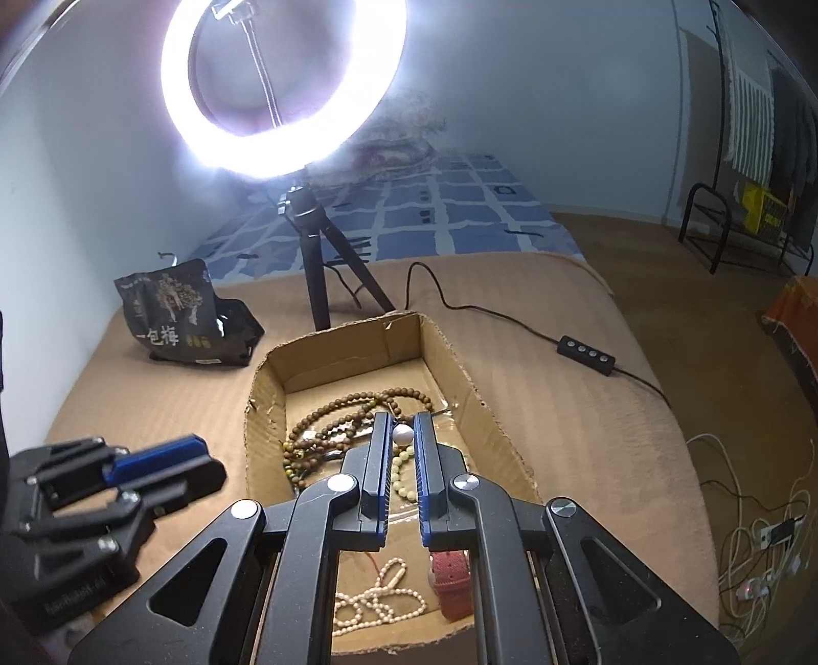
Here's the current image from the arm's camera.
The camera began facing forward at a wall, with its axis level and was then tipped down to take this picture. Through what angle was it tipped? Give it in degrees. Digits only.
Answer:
41
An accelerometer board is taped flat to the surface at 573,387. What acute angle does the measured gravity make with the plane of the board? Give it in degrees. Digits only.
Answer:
90
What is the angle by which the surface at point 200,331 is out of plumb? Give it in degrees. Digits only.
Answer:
20
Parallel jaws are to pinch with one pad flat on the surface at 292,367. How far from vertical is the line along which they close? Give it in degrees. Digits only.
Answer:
87
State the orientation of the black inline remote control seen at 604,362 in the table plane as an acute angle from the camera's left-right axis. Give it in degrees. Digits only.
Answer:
41
